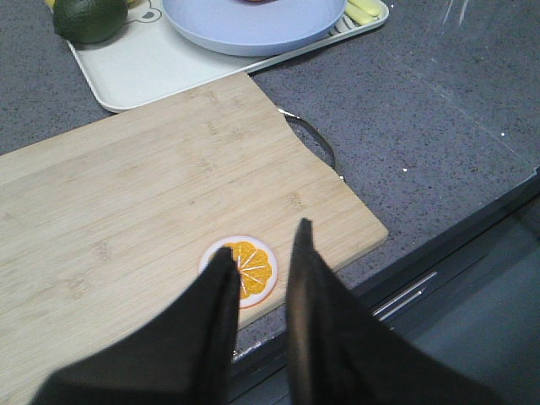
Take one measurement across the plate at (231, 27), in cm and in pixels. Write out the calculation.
True span ~ 17.8 cm
Edge pixels: (175, 28), (331, 28)
Span in the image = 331 - 175 = 156 px
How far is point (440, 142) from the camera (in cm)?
41.3
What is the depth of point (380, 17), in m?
0.533
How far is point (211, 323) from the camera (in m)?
0.081
